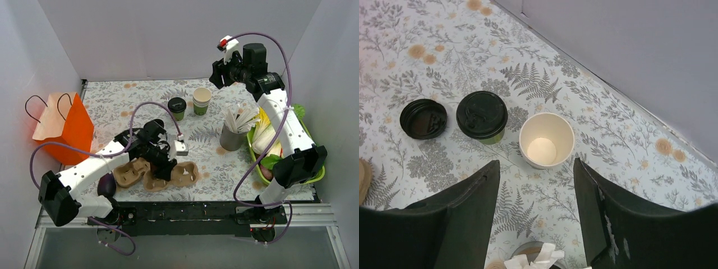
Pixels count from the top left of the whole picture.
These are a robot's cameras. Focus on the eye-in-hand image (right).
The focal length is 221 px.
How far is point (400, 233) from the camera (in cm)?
4.9
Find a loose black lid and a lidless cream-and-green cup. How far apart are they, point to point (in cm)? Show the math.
Loose black lid: pixel (424, 118), depth ≈ 47.3 cm
Lidless cream-and-green cup: pixel (545, 140), depth ≈ 46.0 cm
Gap across the image ≈ 26.7 cm
Depth gap = 47.3 − 46.0 = 1.3 cm
Total distance = √(gap across the image² + depth gap²) = √(26.7² + 1.3²) = 26.7 cm
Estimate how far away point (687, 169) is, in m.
0.500
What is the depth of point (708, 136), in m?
0.480
